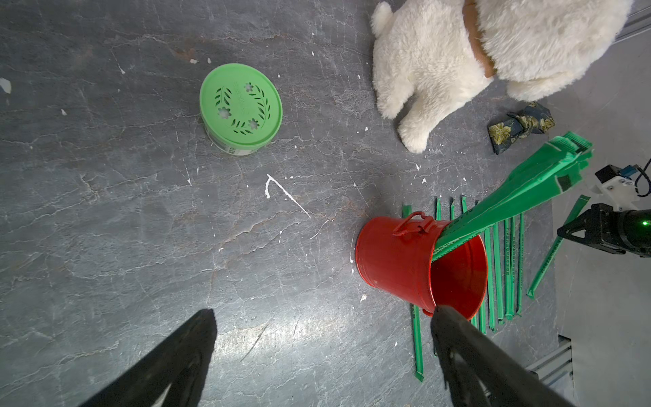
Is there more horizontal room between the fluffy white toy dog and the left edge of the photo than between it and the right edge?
yes
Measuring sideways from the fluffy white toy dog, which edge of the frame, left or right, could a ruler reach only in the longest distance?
left
